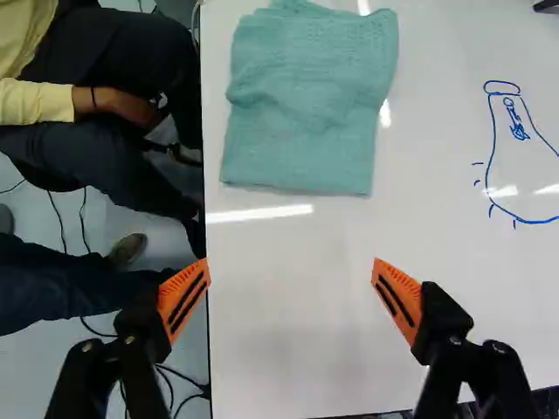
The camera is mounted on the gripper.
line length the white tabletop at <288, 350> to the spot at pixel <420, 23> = 41cm
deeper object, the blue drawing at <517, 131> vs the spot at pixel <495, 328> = the blue drawing at <517, 131>
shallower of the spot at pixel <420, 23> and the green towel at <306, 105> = the green towel at <306, 105>
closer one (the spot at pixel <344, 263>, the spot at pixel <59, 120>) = the spot at pixel <344, 263>
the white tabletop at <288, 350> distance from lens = 19cm
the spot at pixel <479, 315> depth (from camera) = 19cm
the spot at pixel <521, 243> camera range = 20cm
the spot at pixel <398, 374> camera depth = 18cm
